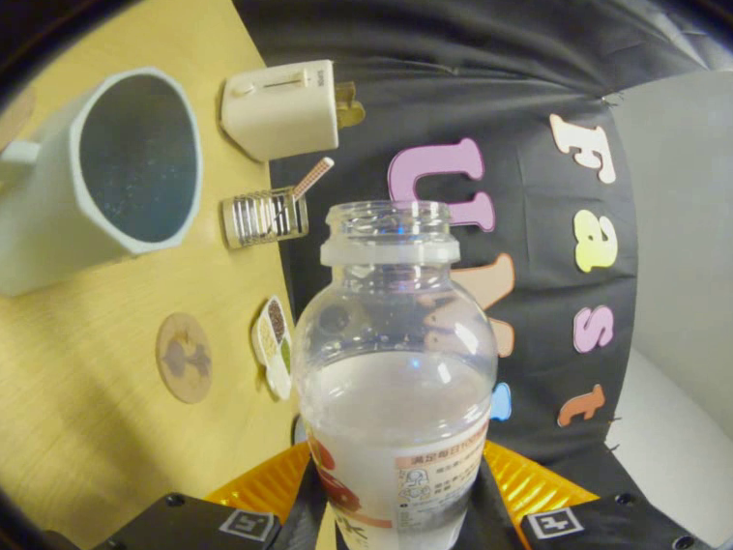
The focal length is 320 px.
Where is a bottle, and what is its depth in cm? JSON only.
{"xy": [392, 345], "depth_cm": 8.3}
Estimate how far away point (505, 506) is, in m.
0.081
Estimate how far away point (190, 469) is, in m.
0.152
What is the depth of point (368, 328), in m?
0.085
